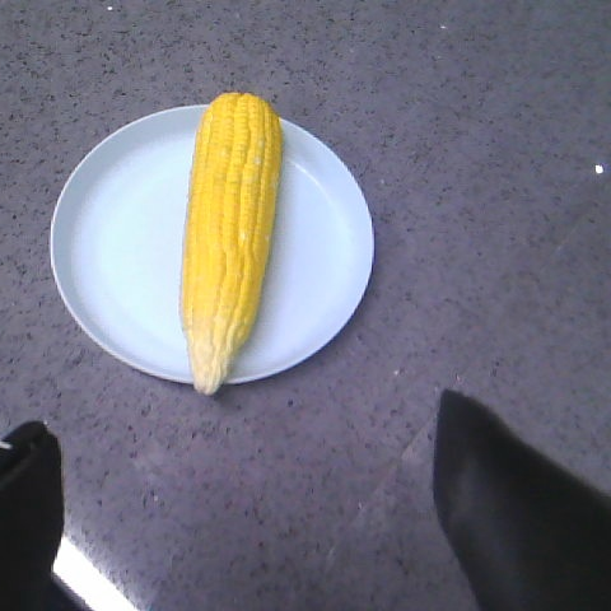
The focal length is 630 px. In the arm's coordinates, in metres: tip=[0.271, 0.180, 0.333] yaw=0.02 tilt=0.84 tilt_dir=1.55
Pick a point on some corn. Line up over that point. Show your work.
Corn: pixel (237, 152)
Where the gripper would land: (236, 563)
Error right in the picture ≈ 0.000 m
Error up in the picture ≈ 0.204 m
Picture right, in the arm's axes = (cos(yaw), sin(yaw)) = (cos(0.02), sin(0.02)) = (1.000, 0.020)
Picture up, in the arm's axes = (-sin(yaw), cos(yaw)) = (-0.020, 1.000)
Move = error right * picture right + error up * picture up = 0.000 * (1.000, 0.020) + 0.204 * (-0.020, 1.000) = (-0.004, 0.204) m
Target = tip + move = (0.271, 0.180) + (-0.004, 0.204) = (0.267, 0.384) m
Length of the move = sqrt((-0.004)^2 + 0.204^2) = 0.204 m
Lined up before moving (within 0.02 m)? 0.204 >= 0.02, so no
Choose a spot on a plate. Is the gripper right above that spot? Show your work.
Plate: pixel (119, 222)
Where the gripper would land: (236, 563)
Error right in the picture ≈ -0.070 m
Error up in the picture ≈ 0.188 m
Picture right, in the arm's axes = (cos(yaw), sin(yaw)) = (cos(0.02), sin(0.02)) = (1.000, 0.020)
Picture up, in the arm's axes = (-sin(yaw), cos(yaw)) = (-0.020, 1.000)
Move = error right * picture right + error up * picture up = -0.070 * (1.000, 0.020) + 0.188 * (-0.020, 1.000) = (-0.074, 0.187) m
Target = tip + move = (0.271, 0.180) + (-0.074, 0.187) = (0.197, 0.367) m
Length of the move = sqrt((-0.074)^2 + 0.187^2) = 0.201 m
Lined up (within 0.02 m)? 0.201 >= 0.02, so no
